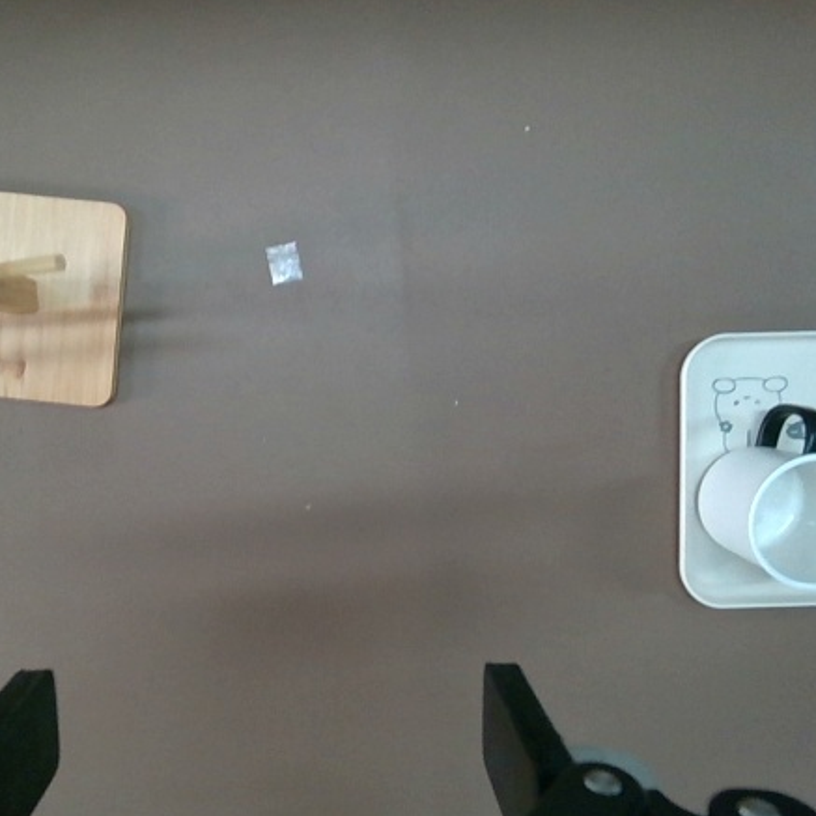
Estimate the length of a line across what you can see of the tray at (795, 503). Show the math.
Physical size: about 22.1 cm
Edges: (795, 333), (795, 605)
Size in pixels = 605 - 333 = 272 px
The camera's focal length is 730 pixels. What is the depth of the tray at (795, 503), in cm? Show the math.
Distance = focal length * physical size / size in pixels = 730 * 22.1 / 272 = 59.3 cm
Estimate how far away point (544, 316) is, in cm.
57.2
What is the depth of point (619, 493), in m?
0.58
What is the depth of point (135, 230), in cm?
57.1
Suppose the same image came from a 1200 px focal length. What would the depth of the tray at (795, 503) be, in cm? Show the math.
Distance = focal length * physical size / size in pixels = 1200 * 22.1 / 272 = 97.5 cm
